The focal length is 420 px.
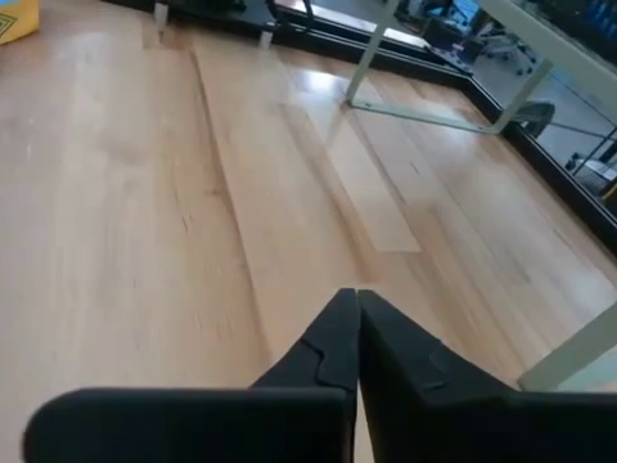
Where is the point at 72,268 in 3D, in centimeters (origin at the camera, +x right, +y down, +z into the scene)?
(-11.0, 1.7, 19.8)

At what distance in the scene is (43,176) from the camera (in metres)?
0.23

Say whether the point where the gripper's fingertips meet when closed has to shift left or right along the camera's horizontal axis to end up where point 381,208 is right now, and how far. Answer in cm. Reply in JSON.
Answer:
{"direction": "right", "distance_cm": 4.2}

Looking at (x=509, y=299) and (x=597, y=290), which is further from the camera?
(x=597, y=290)

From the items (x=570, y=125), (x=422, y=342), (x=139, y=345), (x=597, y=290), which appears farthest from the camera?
(x=570, y=125)

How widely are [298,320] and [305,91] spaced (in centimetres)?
26.9

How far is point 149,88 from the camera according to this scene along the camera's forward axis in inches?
12.74

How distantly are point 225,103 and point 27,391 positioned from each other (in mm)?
254

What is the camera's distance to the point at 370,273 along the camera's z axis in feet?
0.88

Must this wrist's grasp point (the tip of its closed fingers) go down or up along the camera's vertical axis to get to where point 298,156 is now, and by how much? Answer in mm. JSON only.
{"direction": "up", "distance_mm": 79}

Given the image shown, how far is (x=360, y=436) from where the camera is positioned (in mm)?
187

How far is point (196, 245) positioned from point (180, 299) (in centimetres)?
3.7

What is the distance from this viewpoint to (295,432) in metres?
0.04

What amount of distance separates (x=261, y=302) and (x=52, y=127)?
0.555ft

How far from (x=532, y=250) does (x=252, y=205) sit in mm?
252

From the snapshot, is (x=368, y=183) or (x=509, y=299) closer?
(x=509, y=299)

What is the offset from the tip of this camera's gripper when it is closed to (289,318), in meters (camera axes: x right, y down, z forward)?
(-0.024, 0.026, 0.112)

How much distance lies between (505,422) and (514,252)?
0.35 m

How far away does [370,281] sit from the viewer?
0.859 feet

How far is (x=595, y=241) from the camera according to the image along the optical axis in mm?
415

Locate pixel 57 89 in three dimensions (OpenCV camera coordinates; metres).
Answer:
(-0.169, -0.095, 0.284)

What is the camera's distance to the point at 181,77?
0.35 metres

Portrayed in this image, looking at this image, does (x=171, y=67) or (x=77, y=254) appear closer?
(x=77, y=254)

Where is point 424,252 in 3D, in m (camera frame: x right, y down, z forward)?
(0.085, 0.016, 0.302)

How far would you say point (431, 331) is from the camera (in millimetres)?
250

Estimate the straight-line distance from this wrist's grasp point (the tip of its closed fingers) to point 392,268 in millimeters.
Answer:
174

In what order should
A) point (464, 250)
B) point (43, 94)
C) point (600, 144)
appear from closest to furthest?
1. point (43, 94)
2. point (464, 250)
3. point (600, 144)
